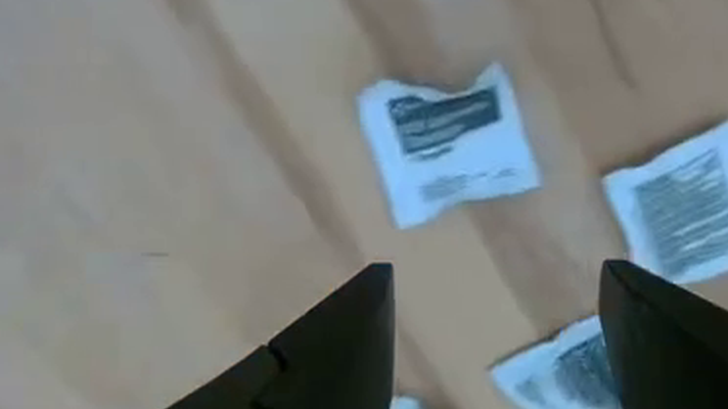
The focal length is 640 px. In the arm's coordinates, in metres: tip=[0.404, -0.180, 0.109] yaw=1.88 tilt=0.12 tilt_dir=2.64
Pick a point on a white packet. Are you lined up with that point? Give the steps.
White packet: at (451, 147)
Where the gripper would land: (439, 146)
Error right in the picture: about 0.004 m
Error up in the picture: about 0.000 m
Picture right, in the arm's axes = (cos(yaw), sin(yaw)) = (cos(1.88), sin(1.88)) = (-0.304, 0.953)
Picture up, in the arm's axes = (-sin(yaw), cos(yaw)) = (-0.953, -0.304)
Move = error right * picture right + error up * picture up = 0.004 * (-0.304, 0.953) + 0.000 * (-0.953, -0.304) = (-0.001, 0.004) m
Goal = tip + move = (0.404, -0.180) + (-0.001, 0.004) = (0.403, -0.176) m
Distance to move = sqrt((-0.001)^2 + 0.004^2) = 0.004 m
Lined up (within 0.02 m)? 0.004 < 0.02, so yes
